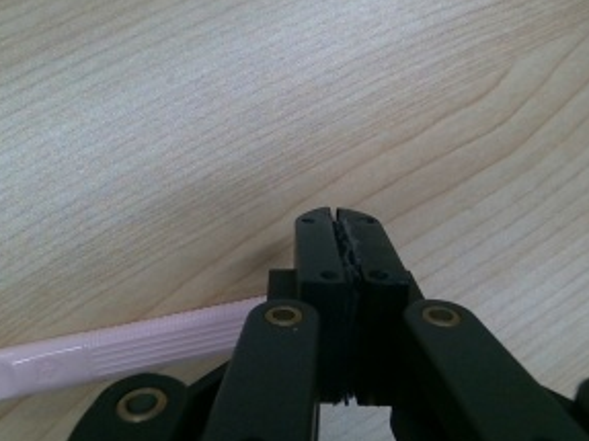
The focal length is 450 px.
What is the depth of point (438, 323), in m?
0.072
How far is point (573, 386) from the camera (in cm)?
14.2
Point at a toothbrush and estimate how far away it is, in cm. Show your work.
Location: (105, 353)
Endpoints: (56, 339), (65, 386)
Apparent size = √((65 - 56)² + (386 - 339)²) = 48 px
True size ≈ 1.2 cm
Depth = focal length × true size / apparent size = 450 × 1.2 / 48 = 11.2 cm
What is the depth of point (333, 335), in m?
0.079
